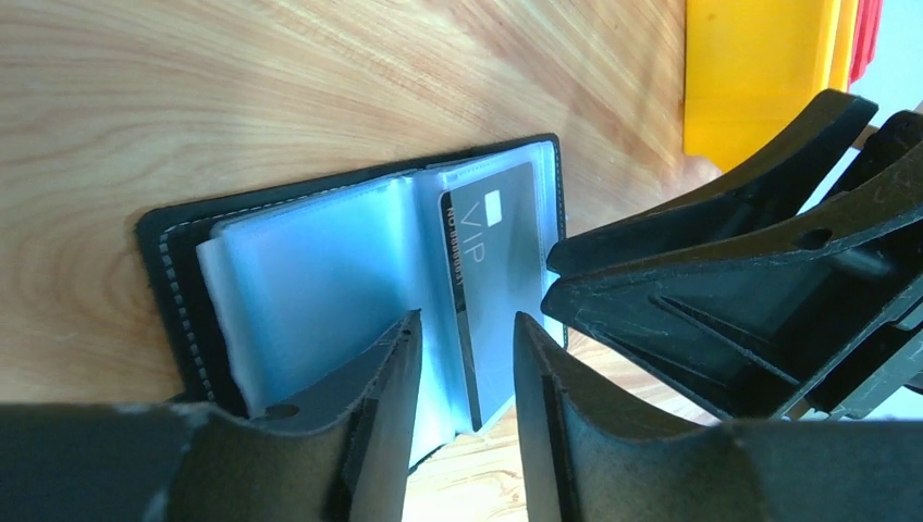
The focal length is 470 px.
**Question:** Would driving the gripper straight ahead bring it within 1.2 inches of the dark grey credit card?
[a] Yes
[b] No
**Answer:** [a] Yes

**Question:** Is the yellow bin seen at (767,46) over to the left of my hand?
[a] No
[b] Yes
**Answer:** [a] No

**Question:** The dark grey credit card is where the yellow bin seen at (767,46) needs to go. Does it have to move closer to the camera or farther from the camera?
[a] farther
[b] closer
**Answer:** [b] closer

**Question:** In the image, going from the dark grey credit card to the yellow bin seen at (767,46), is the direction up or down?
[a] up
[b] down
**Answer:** [a] up

